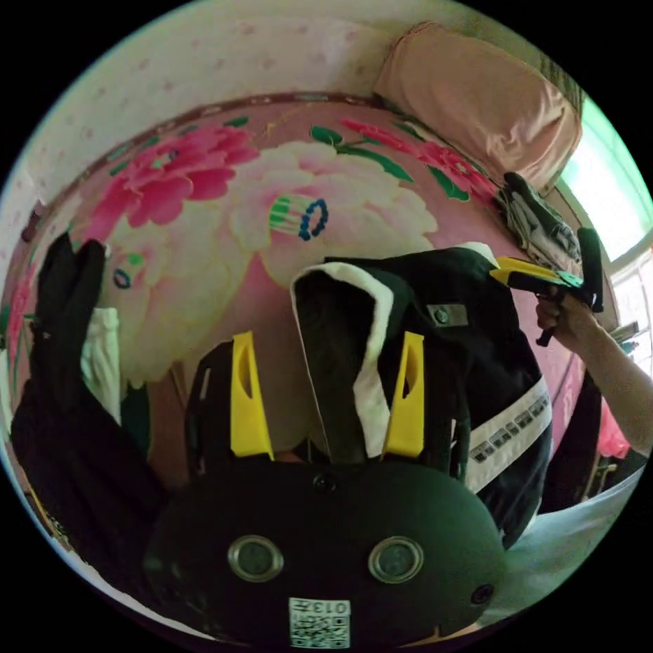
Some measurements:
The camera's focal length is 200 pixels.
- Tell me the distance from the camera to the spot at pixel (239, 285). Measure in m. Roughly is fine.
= 0.22
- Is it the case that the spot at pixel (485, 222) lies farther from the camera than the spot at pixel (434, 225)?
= Yes.
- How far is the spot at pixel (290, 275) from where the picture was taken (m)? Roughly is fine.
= 0.24
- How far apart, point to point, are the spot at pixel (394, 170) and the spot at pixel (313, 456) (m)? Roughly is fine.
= 0.58
